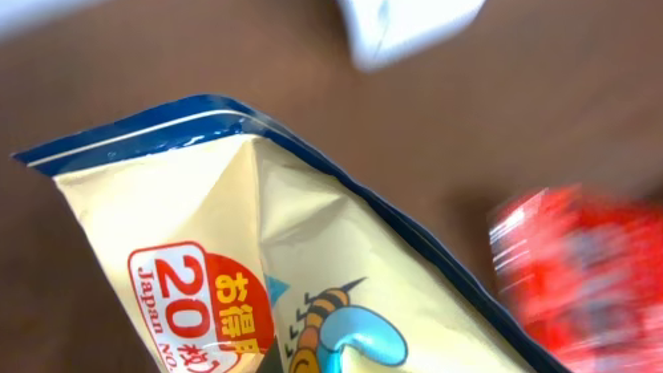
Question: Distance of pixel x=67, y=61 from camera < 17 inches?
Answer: Yes

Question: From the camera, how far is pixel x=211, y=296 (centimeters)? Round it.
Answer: Somewhere near 12 centimeters.

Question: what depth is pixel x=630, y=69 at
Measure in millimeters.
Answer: That's 221 millimeters.

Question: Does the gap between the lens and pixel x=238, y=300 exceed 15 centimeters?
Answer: No

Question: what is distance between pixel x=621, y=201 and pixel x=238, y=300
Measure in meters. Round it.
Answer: approx 0.19 meters

